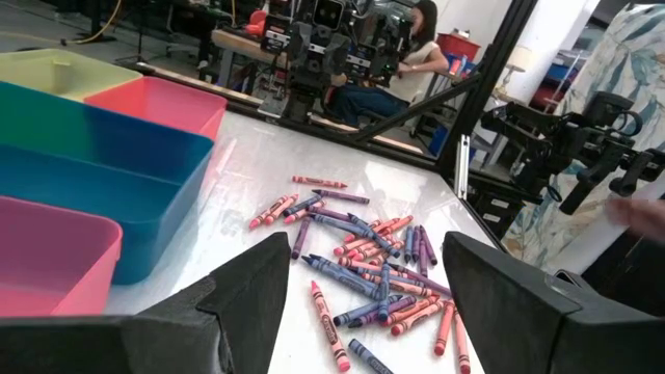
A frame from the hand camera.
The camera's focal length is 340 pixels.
so is the pink crayon at [257, 221] left of the tool tip or what
Answer:
Yes.
Quick check: fingertips to the blue crayon at [358, 312], along the approach axis, how far (cm)?
Answer:
About 16.3 centimeters along the axis.
How far is the blue crayon at [358, 312] from the tool's pointing line, up or down, in the wrist camera image (cm)?
Answer:
Estimate: 16.0 centimeters down.
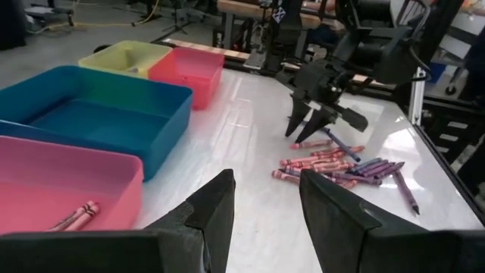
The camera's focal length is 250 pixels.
so is the red crayon at [85, 218] left of the tool tip or what
Answer:
Yes.
Quick check: fingertips to the pink tray at [56, 177], along the approach axis, how far (cm)?
Answer:
About 17.7 centimeters along the axis.
How far is the red crayon at [85, 218] from the tool's pointing line, up or down, in the wrist camera image (cm)?
Answer:
Estimate: 12.4 centimeters down.
